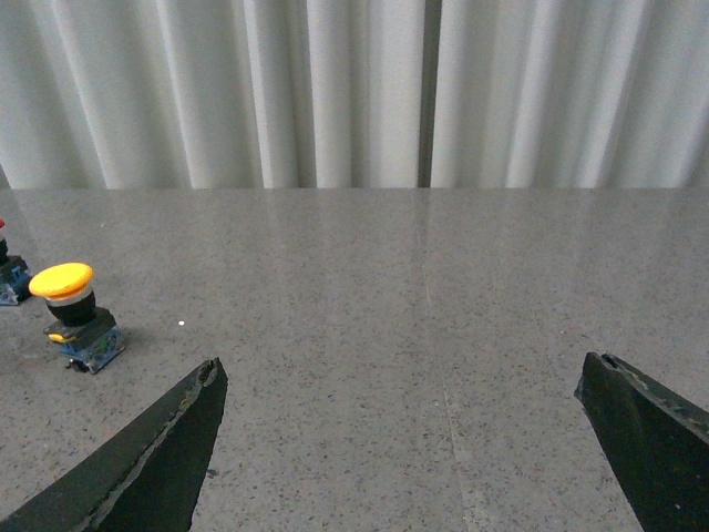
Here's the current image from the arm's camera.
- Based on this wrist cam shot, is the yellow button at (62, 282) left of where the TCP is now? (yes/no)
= yes
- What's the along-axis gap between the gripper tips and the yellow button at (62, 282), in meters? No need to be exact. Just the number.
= 0.17
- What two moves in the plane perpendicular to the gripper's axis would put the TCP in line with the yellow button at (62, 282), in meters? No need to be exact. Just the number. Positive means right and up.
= (-0.20, -0.08)
